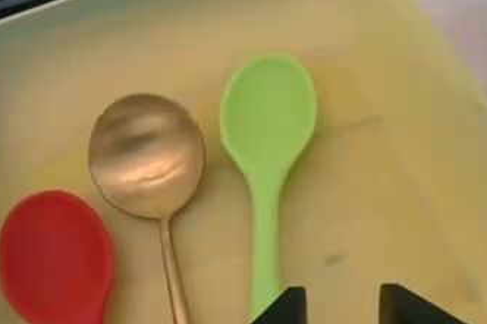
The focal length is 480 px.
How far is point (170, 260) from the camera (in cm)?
19.0
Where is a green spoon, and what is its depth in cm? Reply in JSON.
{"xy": [264, 132], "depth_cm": 19.1}
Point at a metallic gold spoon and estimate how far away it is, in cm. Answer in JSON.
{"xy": [151, 170], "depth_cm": 19.5}
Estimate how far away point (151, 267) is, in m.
0.191
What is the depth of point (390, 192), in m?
0.196
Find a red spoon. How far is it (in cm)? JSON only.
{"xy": [59, 276], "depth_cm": 17.5}
